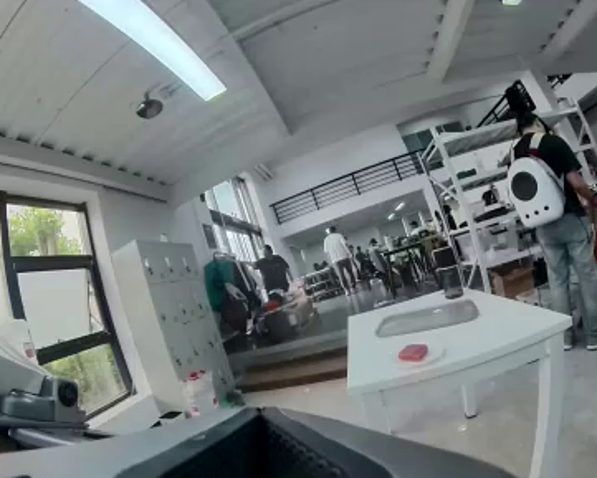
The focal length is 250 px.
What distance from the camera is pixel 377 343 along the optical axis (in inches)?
30.71

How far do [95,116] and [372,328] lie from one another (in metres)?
2.634

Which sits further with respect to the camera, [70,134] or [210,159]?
[210,159]

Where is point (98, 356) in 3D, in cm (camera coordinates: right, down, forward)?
(-207.4, 115.4, 192.3)

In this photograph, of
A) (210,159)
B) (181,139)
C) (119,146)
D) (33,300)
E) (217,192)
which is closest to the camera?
(33,300)

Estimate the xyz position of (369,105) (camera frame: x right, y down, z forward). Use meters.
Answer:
(0.864, -1.617, 2.928)

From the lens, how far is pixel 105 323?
6.711 ft

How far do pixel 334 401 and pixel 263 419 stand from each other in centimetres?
214.6

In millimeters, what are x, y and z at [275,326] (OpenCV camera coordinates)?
(-311, 1218, 3339)

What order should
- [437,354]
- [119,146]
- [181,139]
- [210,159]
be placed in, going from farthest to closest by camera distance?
[210,159] → [181,139] → [119,146] → [437,354]

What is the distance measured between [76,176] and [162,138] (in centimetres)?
98.2

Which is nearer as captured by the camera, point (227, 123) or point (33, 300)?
point (33, 300)

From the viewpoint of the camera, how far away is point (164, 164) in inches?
114.61

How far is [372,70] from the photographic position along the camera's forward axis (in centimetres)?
256.7

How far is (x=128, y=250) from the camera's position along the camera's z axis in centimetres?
206.7

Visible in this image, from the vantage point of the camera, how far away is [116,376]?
200.2cm

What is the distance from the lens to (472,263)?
236.9 cm

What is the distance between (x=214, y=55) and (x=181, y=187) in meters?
2.074

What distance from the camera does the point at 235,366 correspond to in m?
3.082

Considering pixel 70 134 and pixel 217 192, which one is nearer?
pixel 70 134

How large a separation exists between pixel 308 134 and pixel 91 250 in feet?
9.270

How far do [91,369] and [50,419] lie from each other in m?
2.806

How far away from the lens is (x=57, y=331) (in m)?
1.648
